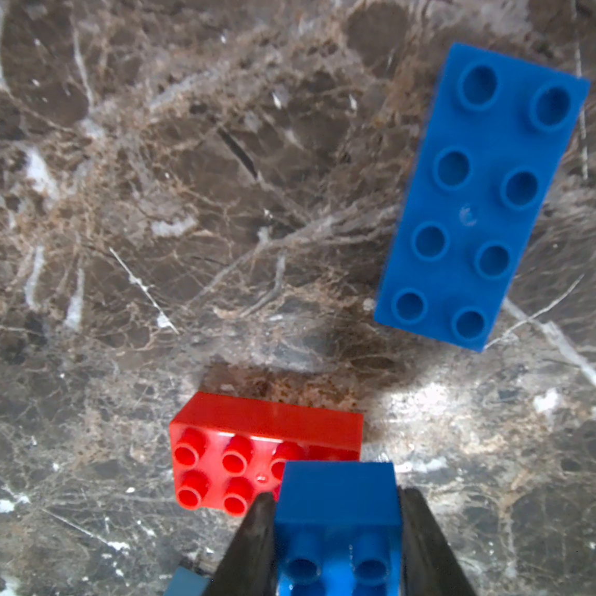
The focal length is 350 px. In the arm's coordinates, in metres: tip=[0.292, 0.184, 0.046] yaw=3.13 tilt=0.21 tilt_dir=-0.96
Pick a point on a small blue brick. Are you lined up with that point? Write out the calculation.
Small blue brick: pixel (337, 561)
Where the gripper would land: (340, 510)
Error right in the picture ≈ 0.000 m
Error up in the picture ≈ -0.004 m
Picture right, in the arm's axes = (cos(yaw), sin(yaw)) = (cos(3.13), sin(3.13)) = (-1.000, 0.012)
Picture up, in the arm's axes = (-sin(yaw), cos(yaw)) = (-0.012, -1.000)
Move = error right * picture right + error up * picture up = 0.000 * (-1.000, 0.012) + (-0.004) * (-0.012, -1.000) = (0.000, 0.004) m
New position = tip + move = (0.292, 0.184) + (0.000, 0.004) = (0.292, 0.188) m
Length of the move = sqrt(0.000^2 + 0.004^2) = 0.004 m
Lined up (within 0.02 m)? 0.004 < 0.02, so yes
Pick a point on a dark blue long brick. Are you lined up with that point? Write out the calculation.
Dark blue long brick: pixel (481, 200)
Where the gripper would land: (340, 510)
Error right in the picture ≈ 0.031 m
Error up in the picture ≈ 0.075 m
Picture right, in the arm's axes = (cos(yaw), sin(yaw)) = (cos(3.13), sin(3.13)) = (-1.000, 0.012)
Picture up, in the arm's axes = (-sin(yaw), cos(yaw)) = (-0.012, -1.000)
Move = error right * picture right + error up * picture up = 0.031 * (-1.000, 0.012) + 0.075 * (-0.012, -1.000) = (-0.032, -0.075) m
New position = tip + move = (0.292, 0.184) + (-0.032, -0.075) = (0.260, 0.109) m
Length of the move = sqrt((-0.032)^2 + (-0.075)^2) = 0.082 m
Lined up (within 0.02 m)? 0.082 >= 0.02, so no
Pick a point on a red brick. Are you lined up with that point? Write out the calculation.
Red brick: pixel (230, 465)
Where the gripper would land: (340, 510)
Error right in the picture ≈ -0.039 m
Error up in the picture ≈ -0.003 m
Picture right, in the arm's axes = (cos(yaw), sin(yaw)) = (cos(3.13), sin(3.13)) = (-1.000, 0.012)
Picture up, in the arm's axes = (-sin(yaw), cos(yaw)) = (-0.012, -1.000)
Move = error right * picture right + error up * picture up = -0.039 * (-1.000, 0.012) + (-0.003) * (-0.012, -1.000) = (0.039, 0.003) m
New position = tip + move = (0.292, 0.184) + (0.039, 0.003) = (0.331, 0.187) m
Length of the move = sqrt(0.039^2 + 0.003^2) = 0.039 m
Lined up (within 0.02 m)? 0.039 >= 0.02, so no
